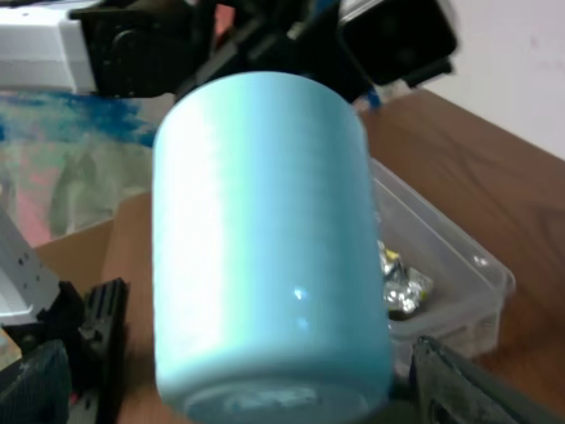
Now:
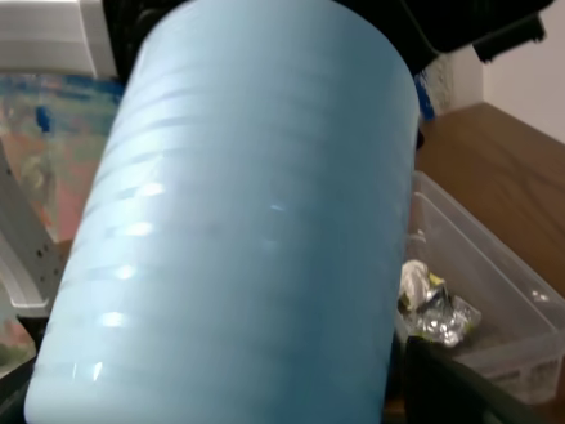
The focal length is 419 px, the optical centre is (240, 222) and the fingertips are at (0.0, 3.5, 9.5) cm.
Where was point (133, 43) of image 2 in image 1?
[110, 60]
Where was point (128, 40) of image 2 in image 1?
[105, 58]
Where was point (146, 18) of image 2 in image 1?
[122, 38]
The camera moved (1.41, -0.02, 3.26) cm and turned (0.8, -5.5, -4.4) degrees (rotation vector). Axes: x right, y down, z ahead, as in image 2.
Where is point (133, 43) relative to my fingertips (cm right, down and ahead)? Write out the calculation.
In image 1: (110, 60)
Lens distortion: small
With the camera's turn undone = (110, 60) rotated by (-0.8, 5.5, 4.4) degrees = (166, 63)
Disparity in x = 166 − 133 = 33 px
Pixels from centre = 166 − 240 = -74 px
Depth = (focal length × move right − pixels from centre × move ahead) ÷ disparity = (419 × 1.41 − (-74) × 3.26) ÷ 33 = (590.79 − (-241.24)) ÷ 33 = 832.03 ÷ 33 = 25.2 cm
Right of the camera = (x − centre x) × depth ÷ focal length = (133 − 240) × 25.2 ÷ 419 = -6.4 cm
Down from the camera = (y − centre y) × depth ÷ focal length = (43 − 222) × 25.2 ÷ 419 = -10.8 cm
From the fingertips = (right, down, depth) − fingertips = (-6.4, -10.8, 25.2) − (0.0, 3.5, 9.5) = (-6.4, -14.3, 15.7) cm
Between the fingers? no
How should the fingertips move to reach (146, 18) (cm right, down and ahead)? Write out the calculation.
In image 1: (122, 38)
Lens distortion: small
With the camera's turn undone = (122, 38) rotated by (-0.8, 5.5, 4.4) degrees = (179, 42)
Disparity in x = 179 − 146 = 33 px
Pixels from centre = 179 − 240 = -61 px
Depth = (focal length × move right − pixels from centre × move ahead) ÷ disparity = (419 × 1.41 − (-61) × 3.26) ÷ 33 = (590.79 − (-198.86)) ÷ 33 = 789.65 ÷ 33 = 23.9 cm
Right of the camera = (x − centre x) × depth ÷ focal length = (146 − 240) × 23.9 ÷ 419 = -5.4 cm
Down from the camera = (y − centre y) × depth ÷ focal length = (18 − 222) × 23.9 ÷ 419 = -11.6 cm
From the fingertips = (right, down, depth) − fingertips = (-5.4, -11.6, 23.9) − (0.0, 3.5, 9.5) = (-5.4, -15.1, 14.4) cm
Between the fingers? no
